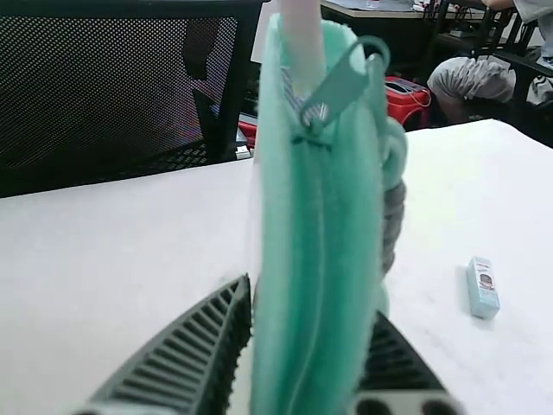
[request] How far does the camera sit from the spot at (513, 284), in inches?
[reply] 12 inches
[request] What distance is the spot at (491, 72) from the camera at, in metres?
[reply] 1.28 metres
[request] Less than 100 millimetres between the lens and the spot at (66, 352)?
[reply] no
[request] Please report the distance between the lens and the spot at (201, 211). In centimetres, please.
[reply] 37 centimetres
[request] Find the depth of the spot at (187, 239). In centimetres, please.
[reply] 34 centimetres
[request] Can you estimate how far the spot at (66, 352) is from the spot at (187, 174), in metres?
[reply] 0.21 metres
